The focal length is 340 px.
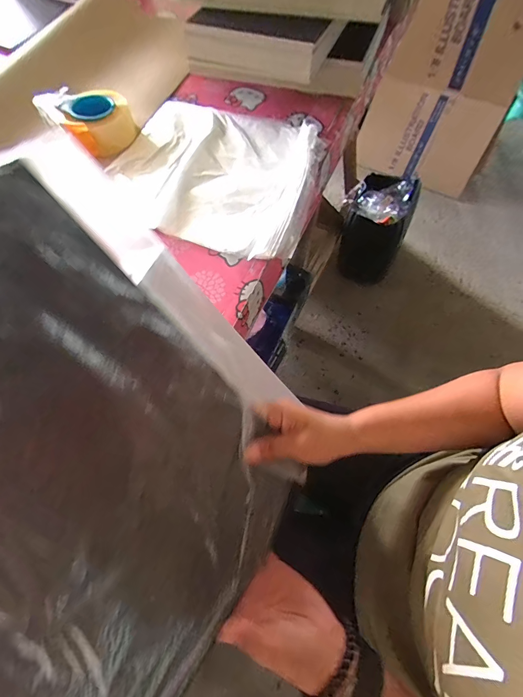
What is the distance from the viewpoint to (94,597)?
0.797ft

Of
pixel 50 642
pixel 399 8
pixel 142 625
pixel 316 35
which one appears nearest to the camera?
pixel 50 642

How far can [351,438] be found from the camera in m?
0.342

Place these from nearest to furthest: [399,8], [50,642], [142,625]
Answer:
[50,642], [142,625], [399,8]

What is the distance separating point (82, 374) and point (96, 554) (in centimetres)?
12.8

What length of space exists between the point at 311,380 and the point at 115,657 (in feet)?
3.695

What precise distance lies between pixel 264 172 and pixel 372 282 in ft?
3.320

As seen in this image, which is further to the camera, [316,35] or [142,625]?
[316,35]

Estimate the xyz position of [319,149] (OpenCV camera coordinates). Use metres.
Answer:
(0.106, -0.361, 0.623)

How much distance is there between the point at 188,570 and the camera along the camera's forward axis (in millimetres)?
282

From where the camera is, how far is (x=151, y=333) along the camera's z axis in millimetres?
281

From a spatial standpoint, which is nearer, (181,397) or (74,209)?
(181,397)

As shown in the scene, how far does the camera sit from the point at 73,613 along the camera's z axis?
0.772ft

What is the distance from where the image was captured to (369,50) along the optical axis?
0.732 meters

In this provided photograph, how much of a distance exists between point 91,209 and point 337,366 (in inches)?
39.80

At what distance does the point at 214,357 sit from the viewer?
1.008 feet

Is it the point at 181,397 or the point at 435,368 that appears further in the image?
the point at 435,368

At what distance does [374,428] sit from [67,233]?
0.321m

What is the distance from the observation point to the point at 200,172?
60.5 cm

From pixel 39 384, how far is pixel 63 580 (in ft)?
0.439

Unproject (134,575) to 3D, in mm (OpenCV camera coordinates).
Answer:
(-95, 170, 259)

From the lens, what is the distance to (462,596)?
237 mm

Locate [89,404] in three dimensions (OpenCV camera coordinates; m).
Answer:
(-0.127, 0.042, 0.254)
